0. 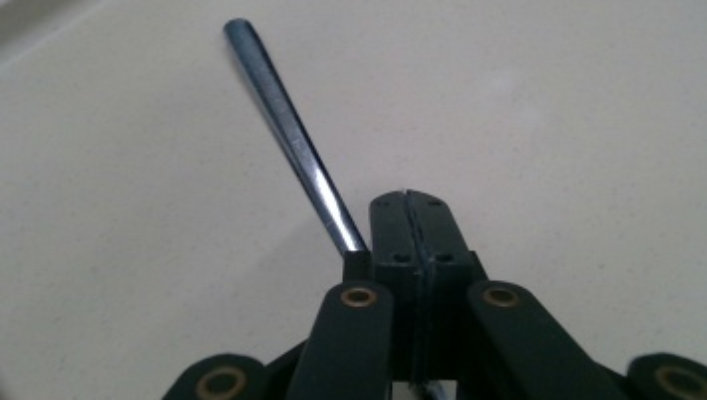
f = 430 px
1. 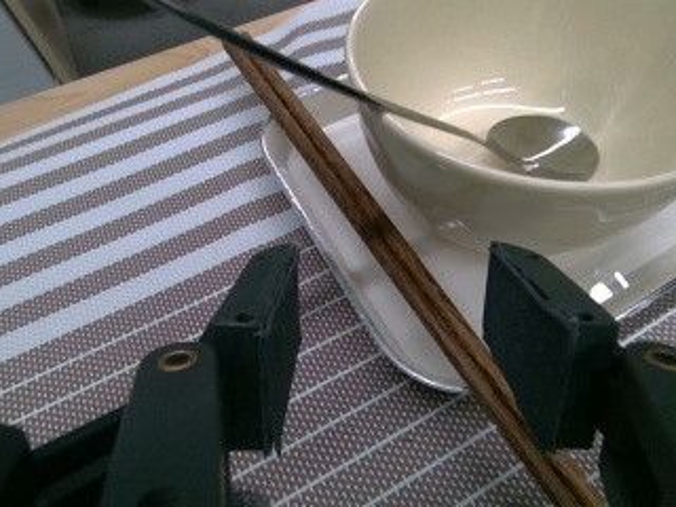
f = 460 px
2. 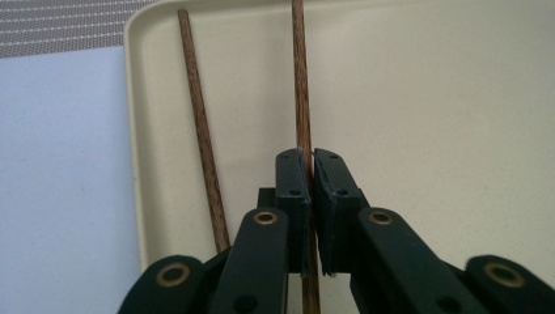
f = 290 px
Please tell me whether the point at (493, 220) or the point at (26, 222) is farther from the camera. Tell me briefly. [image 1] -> My answer is the point at (26, 222).
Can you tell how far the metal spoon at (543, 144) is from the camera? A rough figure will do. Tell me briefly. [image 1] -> 18 cm.
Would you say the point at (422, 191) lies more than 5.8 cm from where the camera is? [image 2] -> Yes.
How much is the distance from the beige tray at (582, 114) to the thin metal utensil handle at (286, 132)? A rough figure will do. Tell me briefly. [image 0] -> That's roughly 9 cm.
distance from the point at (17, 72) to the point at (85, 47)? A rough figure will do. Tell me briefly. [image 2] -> I'd say 4 cm.
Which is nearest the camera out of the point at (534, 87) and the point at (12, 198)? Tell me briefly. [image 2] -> The point at (12, 198) is the nearer one.
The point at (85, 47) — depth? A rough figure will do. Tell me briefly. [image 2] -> Looks like 18 cm.
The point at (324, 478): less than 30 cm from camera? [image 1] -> Yes.
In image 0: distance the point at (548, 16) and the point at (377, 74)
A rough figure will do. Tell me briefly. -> roughly 7 cm
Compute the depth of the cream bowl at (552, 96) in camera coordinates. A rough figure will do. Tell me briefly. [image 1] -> It's about 19 cm away.
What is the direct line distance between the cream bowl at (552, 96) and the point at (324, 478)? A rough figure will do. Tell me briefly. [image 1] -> The distance is about 17 cm.
